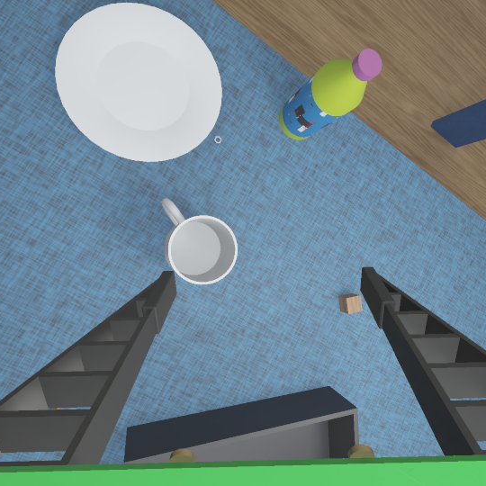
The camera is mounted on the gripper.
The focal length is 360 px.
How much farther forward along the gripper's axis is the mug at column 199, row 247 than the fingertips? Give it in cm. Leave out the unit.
34.0
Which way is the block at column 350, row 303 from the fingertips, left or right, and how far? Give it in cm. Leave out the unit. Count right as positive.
13.5
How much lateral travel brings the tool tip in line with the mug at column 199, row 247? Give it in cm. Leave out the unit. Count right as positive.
-9.7
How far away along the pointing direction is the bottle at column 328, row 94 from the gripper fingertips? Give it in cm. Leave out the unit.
32.2
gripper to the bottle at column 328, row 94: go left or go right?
right
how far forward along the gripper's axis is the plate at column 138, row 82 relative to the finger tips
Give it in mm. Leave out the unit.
399
